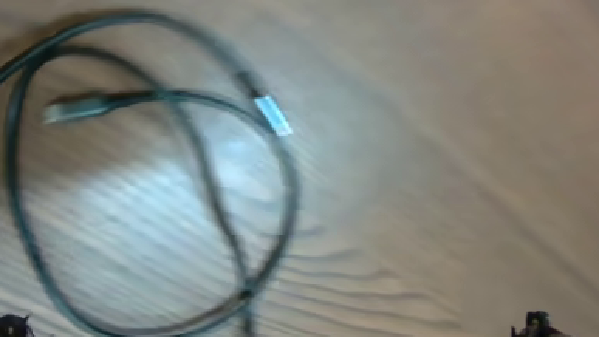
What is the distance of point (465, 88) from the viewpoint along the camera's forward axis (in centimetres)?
34.5

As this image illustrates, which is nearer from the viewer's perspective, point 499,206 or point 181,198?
point 181,198

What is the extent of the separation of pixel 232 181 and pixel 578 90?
27.3 centimetres

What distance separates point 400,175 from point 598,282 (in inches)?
8.85

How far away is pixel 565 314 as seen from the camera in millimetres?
419

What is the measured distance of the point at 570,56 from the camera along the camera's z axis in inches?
14.83

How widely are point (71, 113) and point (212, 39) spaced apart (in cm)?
8.4

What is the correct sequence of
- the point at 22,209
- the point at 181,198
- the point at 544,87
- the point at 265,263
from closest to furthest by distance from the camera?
the point at 22,209, the point at 181,198, the point at 265,263, the point at 544,87

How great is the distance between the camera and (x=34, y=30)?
241 millimetres

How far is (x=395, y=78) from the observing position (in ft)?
1.06

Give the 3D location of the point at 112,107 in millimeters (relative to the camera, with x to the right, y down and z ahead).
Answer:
(-98, -32, 258)

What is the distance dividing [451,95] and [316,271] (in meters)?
0.15

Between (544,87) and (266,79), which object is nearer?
(266,79)

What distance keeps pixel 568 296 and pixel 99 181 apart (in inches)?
14.67

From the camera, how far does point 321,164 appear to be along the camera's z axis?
31.2cm

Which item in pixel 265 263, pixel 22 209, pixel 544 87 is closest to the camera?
pixel 22 209

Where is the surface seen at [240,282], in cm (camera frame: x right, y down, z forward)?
(-3.6, 6.9, 30.3)

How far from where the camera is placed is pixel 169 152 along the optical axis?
275 millimetres

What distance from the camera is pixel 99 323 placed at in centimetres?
27.5

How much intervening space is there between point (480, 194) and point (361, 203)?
0.10 metres

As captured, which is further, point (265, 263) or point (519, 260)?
point (519, 260)

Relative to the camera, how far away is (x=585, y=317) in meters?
0.43

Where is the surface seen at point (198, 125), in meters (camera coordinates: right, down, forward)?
(-0.056, -0.024, 0.279)
